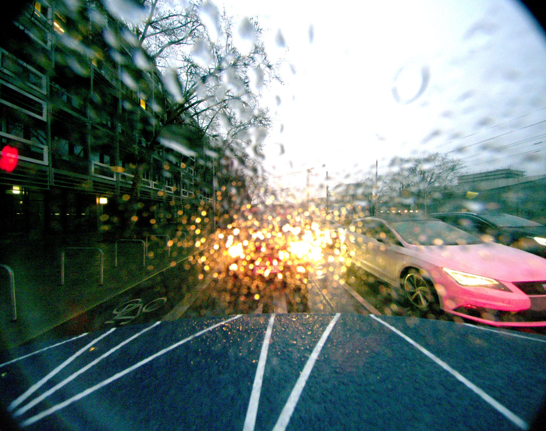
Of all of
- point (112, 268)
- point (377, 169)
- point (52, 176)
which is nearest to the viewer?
point (112, 268)

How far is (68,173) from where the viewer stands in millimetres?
13189

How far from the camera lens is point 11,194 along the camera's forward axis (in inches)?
535

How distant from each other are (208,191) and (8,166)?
36129 millimetres

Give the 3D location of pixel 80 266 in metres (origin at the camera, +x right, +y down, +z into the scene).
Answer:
(-6.50, 1.63, 6.46)

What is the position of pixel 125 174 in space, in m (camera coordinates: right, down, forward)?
(-13.22, -3.80, 17.06)

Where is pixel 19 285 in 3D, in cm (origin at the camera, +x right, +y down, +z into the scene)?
(-633, 167, 476)

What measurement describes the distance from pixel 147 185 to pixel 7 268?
1783cm

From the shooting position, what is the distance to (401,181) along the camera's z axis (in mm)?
61873

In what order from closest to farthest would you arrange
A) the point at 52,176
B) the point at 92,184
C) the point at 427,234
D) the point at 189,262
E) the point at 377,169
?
the point at 427,234 → the point at 189,262 → the point at 52,176 → the point at 92,184 → the point at 377,169

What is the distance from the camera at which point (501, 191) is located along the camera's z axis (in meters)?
34.6

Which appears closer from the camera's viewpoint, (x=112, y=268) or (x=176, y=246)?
(x=112, y=268)

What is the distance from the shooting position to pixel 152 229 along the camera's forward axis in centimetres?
2150

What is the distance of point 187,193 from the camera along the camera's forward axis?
30.7 meters

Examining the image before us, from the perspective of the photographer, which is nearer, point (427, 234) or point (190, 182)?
point (427, 234)

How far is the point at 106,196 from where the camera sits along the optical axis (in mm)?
17029

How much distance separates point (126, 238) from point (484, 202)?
185 ft

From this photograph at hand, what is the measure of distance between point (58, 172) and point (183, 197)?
17.5m

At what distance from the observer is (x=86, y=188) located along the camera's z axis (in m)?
14.5

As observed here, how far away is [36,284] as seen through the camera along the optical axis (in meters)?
4.81

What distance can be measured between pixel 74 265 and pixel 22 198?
48.7ft

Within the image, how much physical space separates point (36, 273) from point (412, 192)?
6621cm
